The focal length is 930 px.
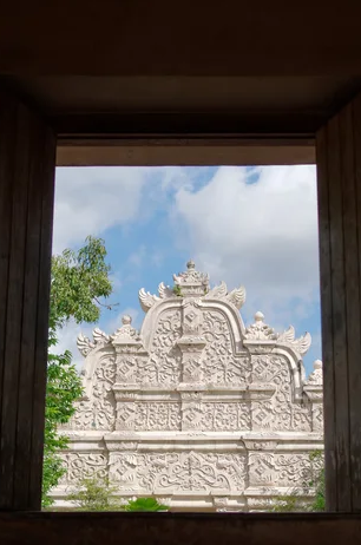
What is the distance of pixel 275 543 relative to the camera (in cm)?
221

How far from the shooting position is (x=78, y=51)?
2.56m

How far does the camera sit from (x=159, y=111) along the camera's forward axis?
2.73 metres

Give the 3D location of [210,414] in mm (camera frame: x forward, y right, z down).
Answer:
(12700, 411, 1940)

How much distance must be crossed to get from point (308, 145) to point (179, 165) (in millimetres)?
680

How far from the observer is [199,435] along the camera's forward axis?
12371 millimetres

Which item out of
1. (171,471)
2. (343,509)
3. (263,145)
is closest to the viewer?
(343,509)

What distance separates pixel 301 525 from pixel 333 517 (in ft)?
0.26

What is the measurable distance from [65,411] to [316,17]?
8282 mm

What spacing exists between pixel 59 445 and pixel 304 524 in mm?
8487

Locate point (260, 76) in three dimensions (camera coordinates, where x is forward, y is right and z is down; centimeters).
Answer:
(253, 21, -53)

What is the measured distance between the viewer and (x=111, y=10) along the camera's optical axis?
2590 millimetres

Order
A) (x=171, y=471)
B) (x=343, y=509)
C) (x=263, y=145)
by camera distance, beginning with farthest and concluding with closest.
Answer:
1. (x=171, y=471)
2. (x=263, y=145)
3. (x=343, y=509)

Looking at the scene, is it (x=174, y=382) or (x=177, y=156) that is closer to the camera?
(x=177, y=156)

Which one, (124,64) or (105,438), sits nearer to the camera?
(124,64)

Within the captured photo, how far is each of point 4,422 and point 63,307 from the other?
8383mm

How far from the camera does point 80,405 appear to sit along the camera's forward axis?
504 inches

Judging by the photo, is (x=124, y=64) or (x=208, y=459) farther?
(x=208, y=459)

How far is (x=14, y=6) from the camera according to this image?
2.60 m

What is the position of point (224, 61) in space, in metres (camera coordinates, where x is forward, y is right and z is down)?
(2.55, 0.12, -0.57)

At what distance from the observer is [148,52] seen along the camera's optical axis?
2553mm

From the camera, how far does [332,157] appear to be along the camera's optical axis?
8.54 ft

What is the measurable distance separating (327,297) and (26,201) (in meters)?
0.86
